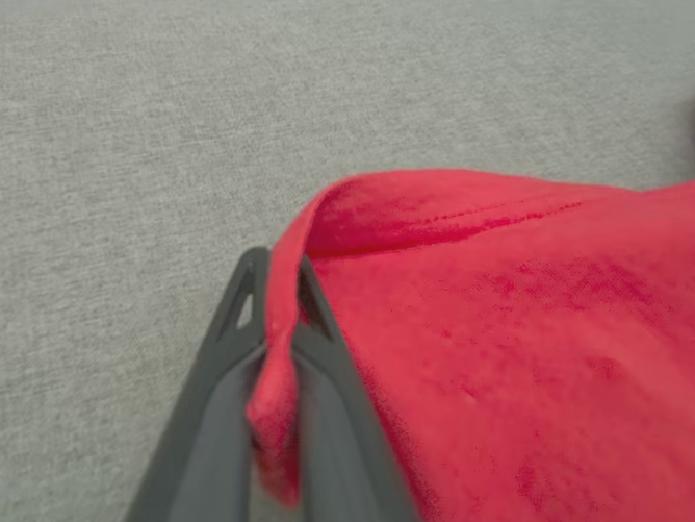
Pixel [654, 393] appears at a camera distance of 0.12 m.
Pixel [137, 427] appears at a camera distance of 0.11 m.
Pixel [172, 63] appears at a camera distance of 0.19 m.
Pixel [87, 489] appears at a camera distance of 0.10 m.
